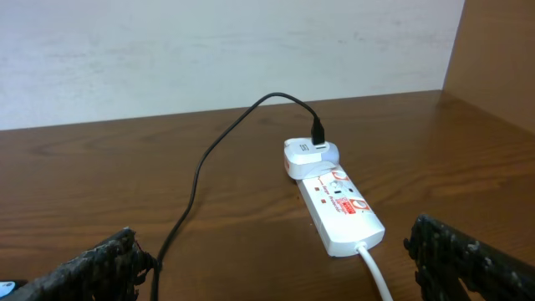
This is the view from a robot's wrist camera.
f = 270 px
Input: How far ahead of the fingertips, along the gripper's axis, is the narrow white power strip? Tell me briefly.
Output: About 149 mm along the axis.
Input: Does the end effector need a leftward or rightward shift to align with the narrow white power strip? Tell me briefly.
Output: Right, I think.
